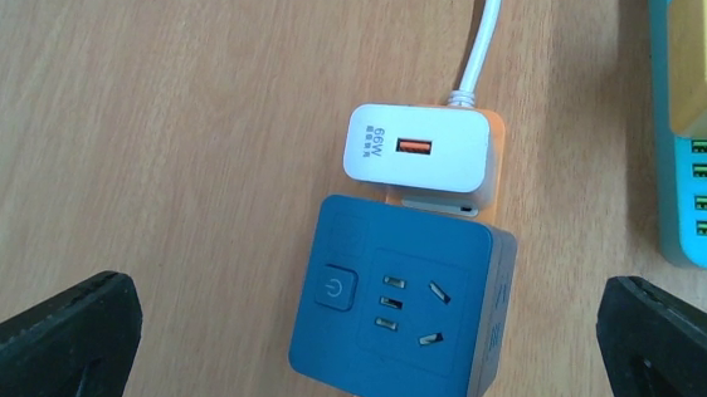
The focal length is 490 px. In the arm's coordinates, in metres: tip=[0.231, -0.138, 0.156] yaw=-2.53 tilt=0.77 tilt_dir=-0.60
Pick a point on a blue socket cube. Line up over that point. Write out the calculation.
Blue socket cube: pixel (400, 326)
Where the gripper would land: (432, 286)
Error right in the picture ≈ -0.009 m
Error up in the picture ≈ -0.012 m
Picture right, in the arm's axes = (cos(yaw), sin(yaw)) = (cos(-2.53), sin(-2.53)) = (-0.819, -0.574)
Picture up, in the arm's axes = (-sin(yaw), cos(yaw)) = (0.574, -0.819)
Move = error right · picture right + error up · picture up = -0.009 · (-0.819, -0.574) + (-0.012) · (0.574, -0.819) = (0.000, 0.015) m
New position = tip + move = (0.231, -0.138) + (0.000, 0.015) = (0.231, -0.123) m
Length of the move = √(0.000² + 0.015²) = 0.015 m
Already lined up (within 0.02 m)? 0.015 < 0.02, so yes
